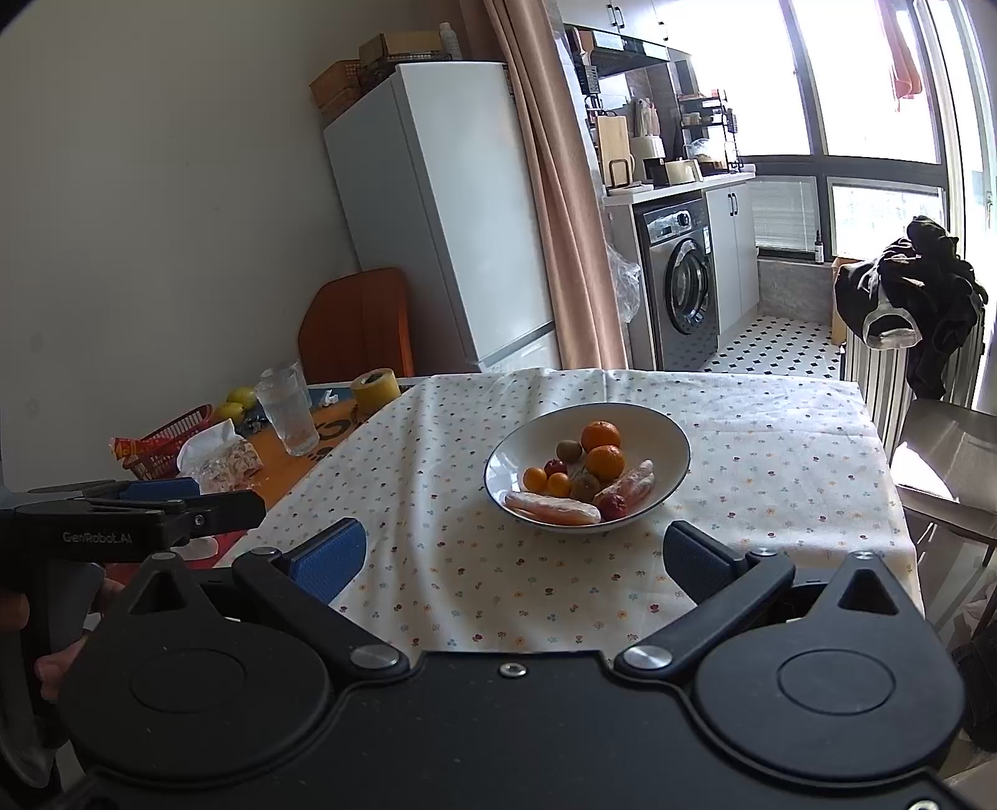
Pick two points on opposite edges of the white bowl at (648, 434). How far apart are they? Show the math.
True size ≈ 20.4 cm
Edges: (489, 493), (689, 443)
Size in the image = √((689 - 489)² + (493 - 443)²) = 206 px
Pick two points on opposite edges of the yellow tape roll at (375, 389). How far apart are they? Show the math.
True size ≈ 8.0 cm
Edges: (354, 399), (397, 382)
Size in the image = √((397 - 354)² + (399 - 382)²) = 46 px
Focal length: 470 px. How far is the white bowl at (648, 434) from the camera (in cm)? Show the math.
Distance from the camera = focal length × true size / size in the image = 470 × 20.4 / 206 = 46.5 cm
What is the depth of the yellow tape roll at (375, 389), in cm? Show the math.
Distance from the camera = focal length × true size / size in the image = 470 × 8.0 / 46 = 81.7 cm
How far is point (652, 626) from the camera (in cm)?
30.9
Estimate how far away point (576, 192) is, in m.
1.33
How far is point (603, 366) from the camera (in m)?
1.57
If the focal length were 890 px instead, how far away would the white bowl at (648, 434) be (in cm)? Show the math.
Distance from the camera = focal length × true size / size in the image = 890 × 20.4 / 206 = 88.1 cm
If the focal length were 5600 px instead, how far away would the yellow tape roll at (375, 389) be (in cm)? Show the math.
Distance from the camera = focal length × true size / size in the image = 5600 × 8.0 / 46 = 973.9 cm
